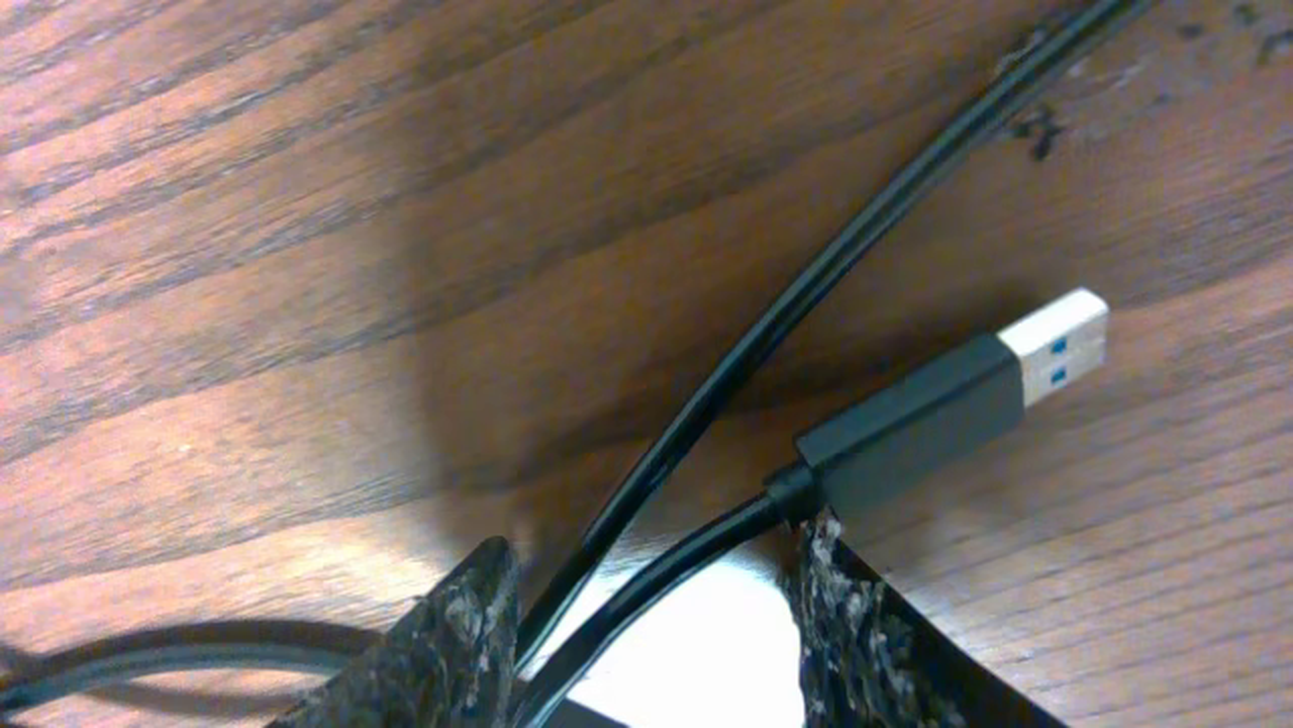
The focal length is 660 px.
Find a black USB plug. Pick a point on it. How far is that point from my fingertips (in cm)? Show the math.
Where the fingertips would meet: pixel (639, 602), depth ≈ 9.5 cm
Black USB plug: pixel (954, 405), depth ≈ 8.4 cm
Forward = object depth − fingertip depth = 8.4 − 9.5 = -1.1 cm
Right of the fingertips ≈ 4.1 cm
Down from the fingertips ≈ -2.9 cm
Straight-line distance = √(forward² + right² + down²) = √((-1.1)² + 4.1² + (-2.9)²) = 5.1 cm
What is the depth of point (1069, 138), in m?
0.081
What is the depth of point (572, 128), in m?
0.086
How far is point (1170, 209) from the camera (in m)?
0.082
